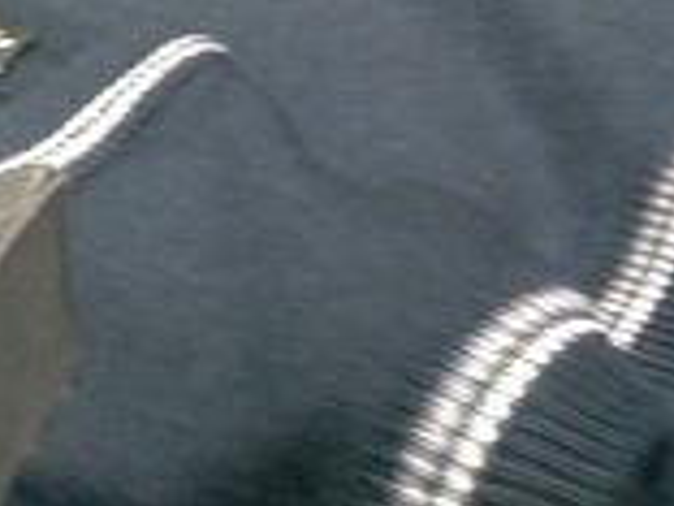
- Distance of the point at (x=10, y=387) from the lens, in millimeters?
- Approximately 82 mm.
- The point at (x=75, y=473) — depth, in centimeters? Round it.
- Approximately 14 cm.
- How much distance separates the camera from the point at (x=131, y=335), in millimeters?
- Approximately 147 mm.
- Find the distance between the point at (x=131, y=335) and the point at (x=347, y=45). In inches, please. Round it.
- Approximately 4 in.
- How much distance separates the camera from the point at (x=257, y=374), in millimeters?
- Approximately 144 mm.
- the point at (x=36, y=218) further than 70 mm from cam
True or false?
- True.
